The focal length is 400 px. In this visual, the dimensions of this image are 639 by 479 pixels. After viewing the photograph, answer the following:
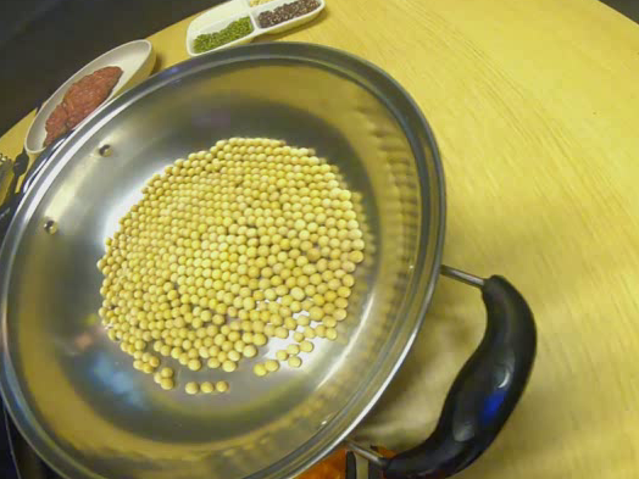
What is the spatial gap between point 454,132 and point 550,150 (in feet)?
0.214

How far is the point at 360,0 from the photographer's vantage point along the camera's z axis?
0.370 metres

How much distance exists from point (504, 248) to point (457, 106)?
0.128 meters

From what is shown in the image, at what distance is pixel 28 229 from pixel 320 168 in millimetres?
214

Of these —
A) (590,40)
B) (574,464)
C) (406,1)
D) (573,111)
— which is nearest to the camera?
(574,464)

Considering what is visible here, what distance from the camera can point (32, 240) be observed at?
0.228m

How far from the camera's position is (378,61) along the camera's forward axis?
300 mm

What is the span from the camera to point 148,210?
0.818 ft

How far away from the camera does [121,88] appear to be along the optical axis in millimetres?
357

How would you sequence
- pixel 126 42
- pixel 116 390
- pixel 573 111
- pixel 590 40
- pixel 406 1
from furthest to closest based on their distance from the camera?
pixel 126 42
pixel 406 1
pixel 590 40
pixel 573 111
pixel 116 390

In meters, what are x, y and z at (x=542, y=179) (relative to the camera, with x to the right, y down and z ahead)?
(0.132, -0.045, 0.206)

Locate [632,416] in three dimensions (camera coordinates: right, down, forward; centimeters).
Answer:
(15.4, 9.2, 12.6)

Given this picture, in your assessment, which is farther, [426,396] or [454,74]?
[454,74]

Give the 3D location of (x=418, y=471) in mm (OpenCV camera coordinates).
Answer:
(29, 77, 94)

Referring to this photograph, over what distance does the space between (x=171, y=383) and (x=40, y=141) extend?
1.420 feet

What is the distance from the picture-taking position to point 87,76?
16.63 inches

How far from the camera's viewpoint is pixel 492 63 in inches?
10.50

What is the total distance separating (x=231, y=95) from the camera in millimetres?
239

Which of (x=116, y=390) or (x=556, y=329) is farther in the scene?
(x=116, y=390)

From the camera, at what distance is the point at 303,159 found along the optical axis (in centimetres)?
22.7

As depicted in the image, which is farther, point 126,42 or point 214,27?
point 126,42

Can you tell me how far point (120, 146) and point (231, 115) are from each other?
0.286 feet

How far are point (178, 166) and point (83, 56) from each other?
1.547 ft
